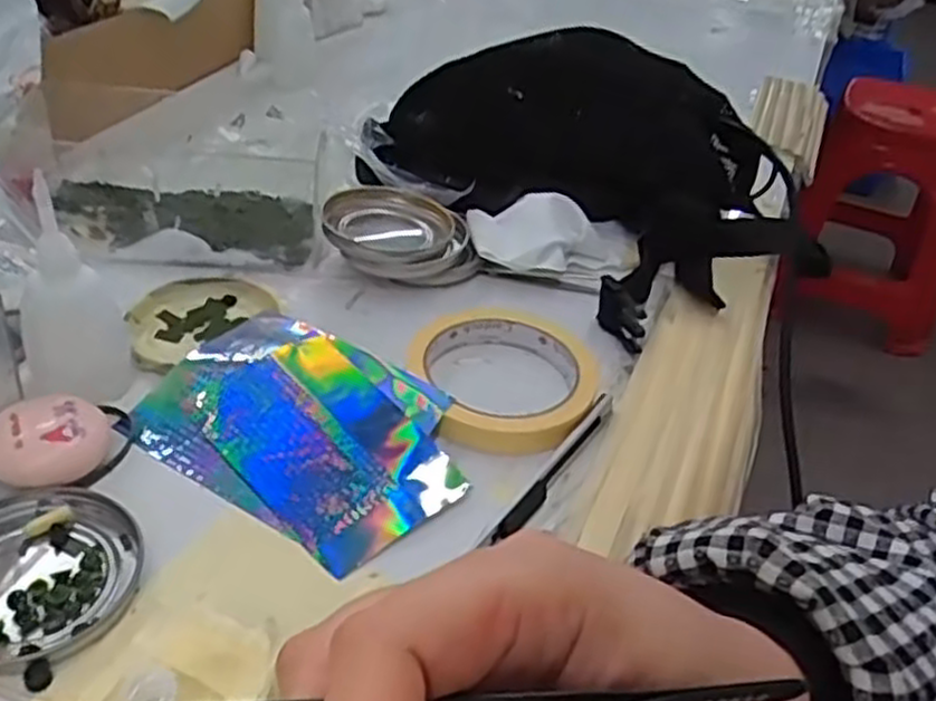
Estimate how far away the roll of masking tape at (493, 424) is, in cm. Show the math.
Endpoints: (407, 367), (598, 367)
Actual span ~ 9.8 cm
Span in pixels = 598 - 407 = 191 px
Focal length ~ 850 px
Depth = focal length * actual span / span in pixels = 850 * 9.8 / 191 = 43.6 cm
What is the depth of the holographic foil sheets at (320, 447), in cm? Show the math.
Endpoints: (189, 352), (435, 514)
Actual span ~ 13.7 cm
Span in pixels = sqrt((435 - 189)**2 + (514 - 352)**2) = 295 px
Depth = focal length * actual span / span in pixels = 850 * 13.7 / 295 = 39.5 cm
